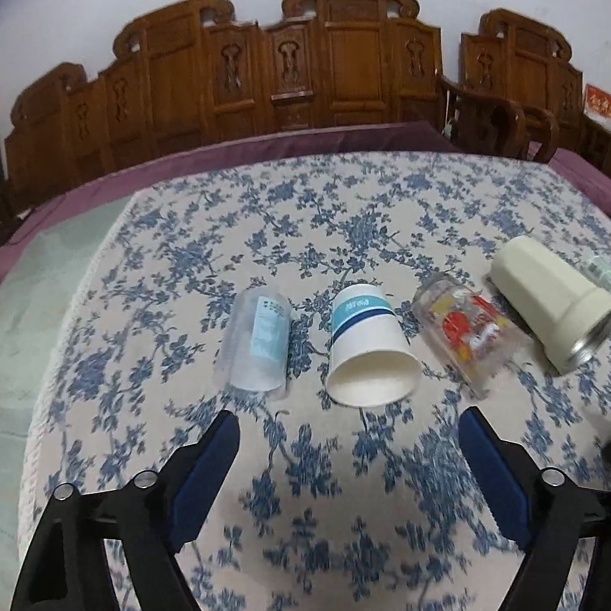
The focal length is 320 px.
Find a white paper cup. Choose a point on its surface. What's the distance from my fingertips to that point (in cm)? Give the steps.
Where the fingertips would meet: pixel (349, 410), depth ≈ 13.1 cm
White paper cup: pixel (375, 369), depth ≈ 23.4 cm
Ahead = object depth − fingertip depth = 23.4 − 13.1 = 10.3 cm
Right of the fingertips ≈ 1.9 cm
Down from the fingertips ≈ -0.4 cm
Straight-line distance = √(ahead² + right² + down²) = √(10.3² + 1.9² + (-0.4)²) = 10.5 cm
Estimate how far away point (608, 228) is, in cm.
46.5
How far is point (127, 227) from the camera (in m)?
0.44
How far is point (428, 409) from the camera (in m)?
0.25
